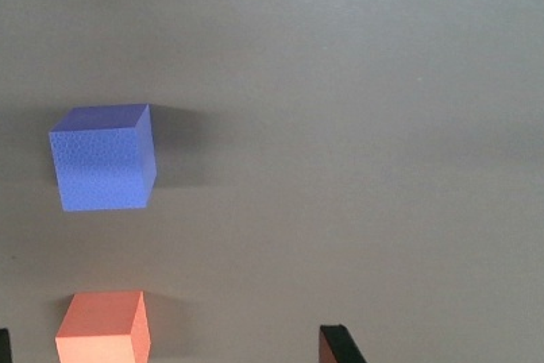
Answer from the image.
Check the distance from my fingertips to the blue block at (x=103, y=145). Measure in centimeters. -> 20.4 centimeters
